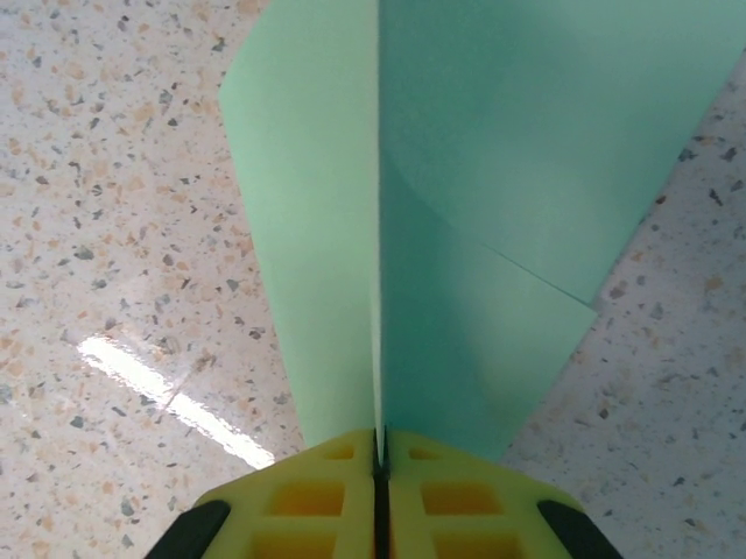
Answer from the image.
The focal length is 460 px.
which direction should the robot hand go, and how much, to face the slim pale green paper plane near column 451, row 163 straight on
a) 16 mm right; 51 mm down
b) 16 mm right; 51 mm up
b
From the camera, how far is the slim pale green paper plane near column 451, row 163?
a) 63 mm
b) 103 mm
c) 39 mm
b
